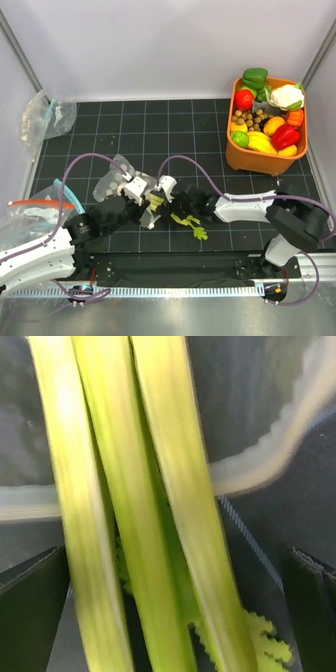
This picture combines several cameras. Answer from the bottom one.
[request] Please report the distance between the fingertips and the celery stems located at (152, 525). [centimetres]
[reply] 2.7 cm
